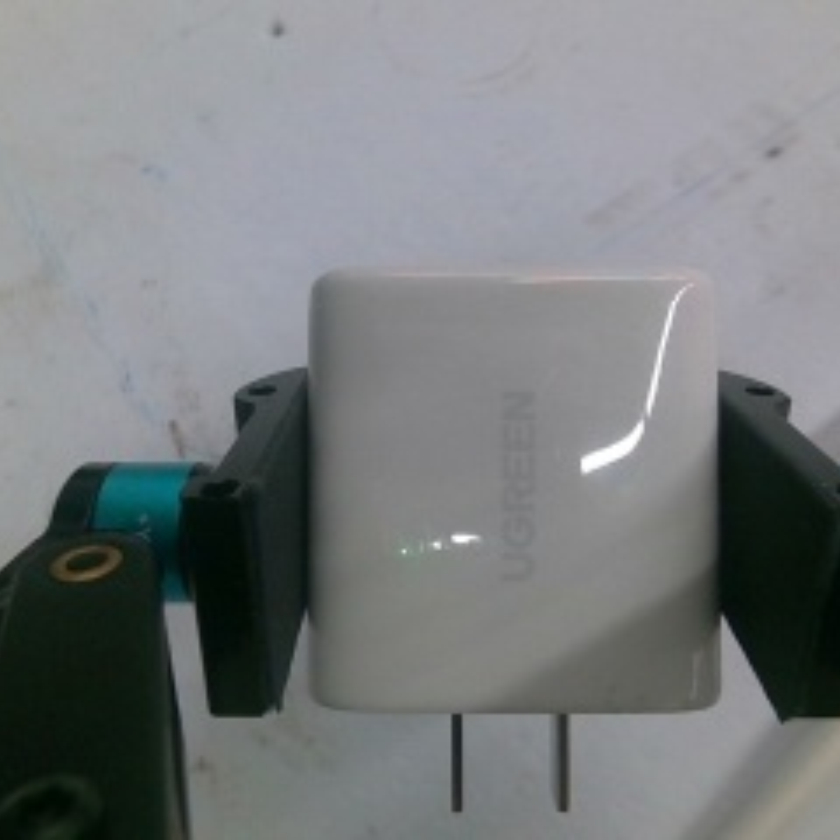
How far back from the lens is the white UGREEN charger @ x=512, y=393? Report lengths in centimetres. 8.7 centimetres
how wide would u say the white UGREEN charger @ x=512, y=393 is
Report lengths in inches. 1.9 inches
